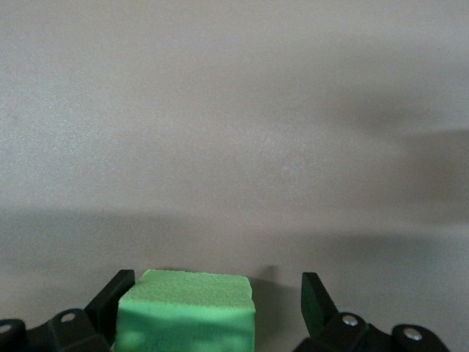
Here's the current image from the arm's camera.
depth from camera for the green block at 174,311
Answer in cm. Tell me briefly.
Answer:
Roughly 12 cm from the viewpoint.
